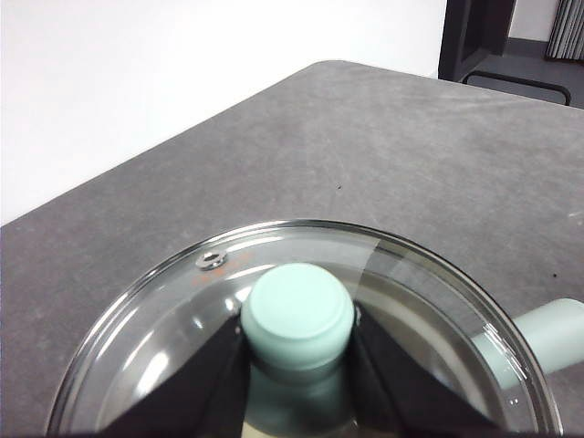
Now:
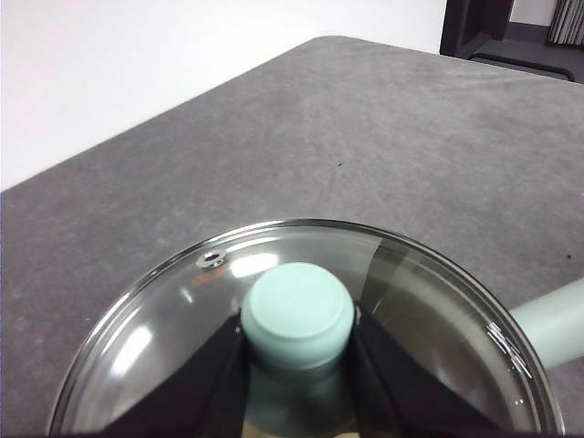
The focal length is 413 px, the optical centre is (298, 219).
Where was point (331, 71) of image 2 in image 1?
[331, 96]
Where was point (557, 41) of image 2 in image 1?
[556, 56]
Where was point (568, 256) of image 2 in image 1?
[554, 275]
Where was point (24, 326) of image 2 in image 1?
[46, 343]
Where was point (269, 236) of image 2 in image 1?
moved
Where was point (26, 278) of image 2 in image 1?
[47, 299]
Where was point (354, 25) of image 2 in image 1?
[353, 48]
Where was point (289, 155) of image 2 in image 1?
[292, 178]
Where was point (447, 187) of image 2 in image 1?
[441, 209]
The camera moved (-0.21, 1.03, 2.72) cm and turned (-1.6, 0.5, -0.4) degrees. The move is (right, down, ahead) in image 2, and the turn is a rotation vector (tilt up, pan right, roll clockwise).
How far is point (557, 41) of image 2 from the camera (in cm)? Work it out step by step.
In image 1: (556, 56)
Lens distortion: small
Corrected for the turn = (556, 56) rotated by (1.6, -0.5, 0.4) degrees = (555, 45)
Shift in y = 45 - 41 = 4 px, too small to triangulate
Estimated depth ≈ 273.5 cm
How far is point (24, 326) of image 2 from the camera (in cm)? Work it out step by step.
In image 1: (46, 343)
Lens distortion: small
Corrected for the turn = (46, 343) rotated by (1.6, -0.5, 0.4) degrees = (42, 329)
Shift in x = 42 - 24 = 18 px
Pixels from centre = 42 - 298 = -256 px
Depth = (focal length * move right - pixels from centre * move ahead) / shift = (413 * (-0.21) - (-256) * 2.72) / 18 = (-86.73 - (-696.32)) / 18 = 609.59 / 18 = 33.9 cm
